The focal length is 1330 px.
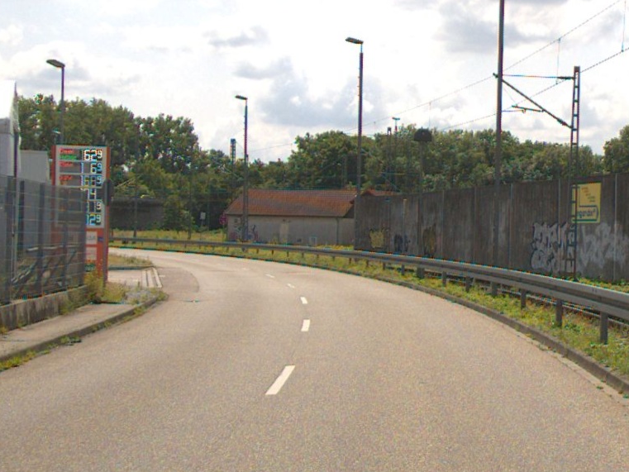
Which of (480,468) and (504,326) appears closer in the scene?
(480,468)

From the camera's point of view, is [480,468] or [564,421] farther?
[564,421]

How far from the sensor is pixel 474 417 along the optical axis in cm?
1079

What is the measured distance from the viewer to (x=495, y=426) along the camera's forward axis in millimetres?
10307

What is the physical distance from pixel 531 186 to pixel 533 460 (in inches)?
2009

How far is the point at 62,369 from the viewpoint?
15.6 meters

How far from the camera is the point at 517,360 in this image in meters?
15.4

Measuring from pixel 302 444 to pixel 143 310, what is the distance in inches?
683

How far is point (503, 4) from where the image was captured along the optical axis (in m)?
33.3

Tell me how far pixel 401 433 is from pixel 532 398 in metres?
2.37

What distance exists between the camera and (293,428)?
10.5m

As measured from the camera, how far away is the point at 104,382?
14060mm

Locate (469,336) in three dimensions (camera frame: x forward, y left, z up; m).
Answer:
(19.15, -2.23, -1.38)

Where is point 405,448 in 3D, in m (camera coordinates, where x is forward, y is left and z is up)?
(9.28, -0.63, -1.41)

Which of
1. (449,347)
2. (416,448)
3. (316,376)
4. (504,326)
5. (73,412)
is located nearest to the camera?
(416,448)

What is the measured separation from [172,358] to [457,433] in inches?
285

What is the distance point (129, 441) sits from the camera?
9.94 metres

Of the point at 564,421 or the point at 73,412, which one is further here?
the point at 73,412

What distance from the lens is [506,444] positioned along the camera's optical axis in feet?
30.5

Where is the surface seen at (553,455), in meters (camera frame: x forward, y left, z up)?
(9.07, -1.64, -1.44)

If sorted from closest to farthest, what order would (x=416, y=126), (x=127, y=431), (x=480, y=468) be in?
(x=480, y=468), (x=127, y=431), (x=416, y=126)

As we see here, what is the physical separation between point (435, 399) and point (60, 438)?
3483 millimetres

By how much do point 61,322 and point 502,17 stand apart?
15.7 m
